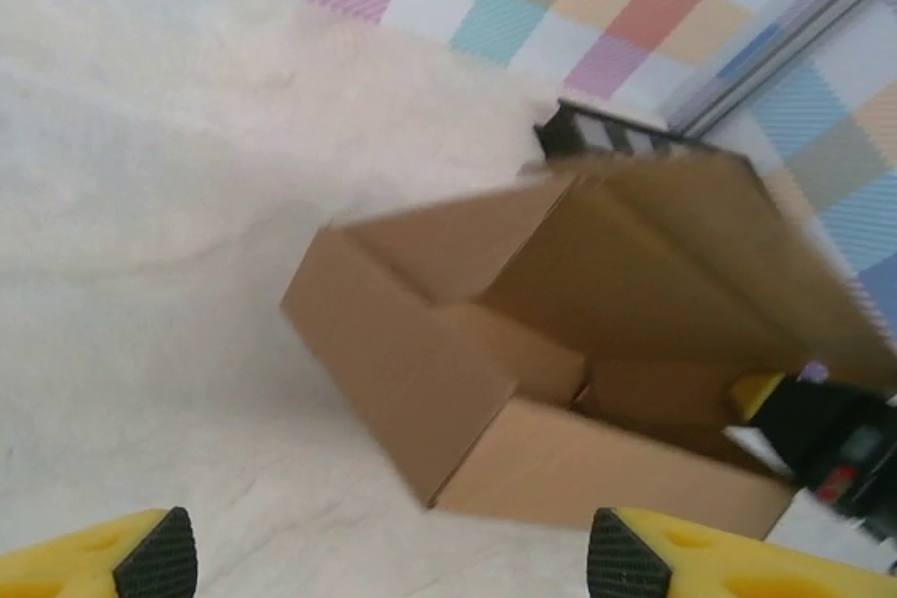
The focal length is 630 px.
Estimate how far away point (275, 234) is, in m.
0.450
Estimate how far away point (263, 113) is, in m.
0.506
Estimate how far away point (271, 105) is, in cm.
51.6
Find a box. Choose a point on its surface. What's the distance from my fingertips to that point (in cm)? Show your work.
Where the fingertips would meet: at (390, 542), depth ~ 9.3 cm
Box: at (538, 344), depth ~ 44.0 cm
Forward = object depth - fingertip depth = 44.0 - 9.3 = 34.7 cm
Right of the fingertips ~ 10.7 cm
Down from the fingertips ~ -0.8 cm
Total distance = sqrt(forward**2 + right**2 + down**2) = sqrt(34.7**2 + 10.7**2 + (-0.8)**2) = 36.3 cm
